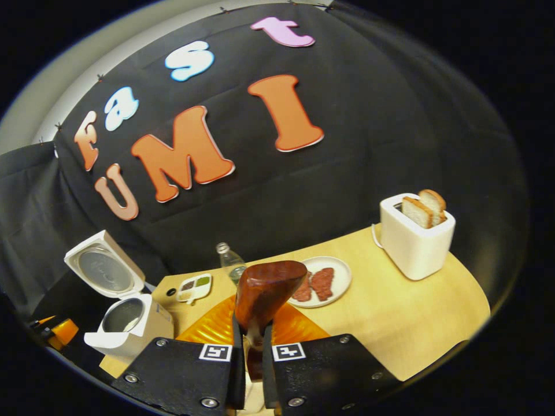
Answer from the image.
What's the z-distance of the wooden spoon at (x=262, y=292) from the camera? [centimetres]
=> 7.7 centimetres
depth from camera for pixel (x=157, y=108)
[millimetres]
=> 480 millimetres
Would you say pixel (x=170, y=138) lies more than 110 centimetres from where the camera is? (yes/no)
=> no
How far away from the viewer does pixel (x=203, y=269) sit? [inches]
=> 30.3 inches
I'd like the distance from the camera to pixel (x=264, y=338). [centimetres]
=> 7.5 centimetres
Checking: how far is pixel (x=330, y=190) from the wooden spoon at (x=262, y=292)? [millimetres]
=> 598 millimetres
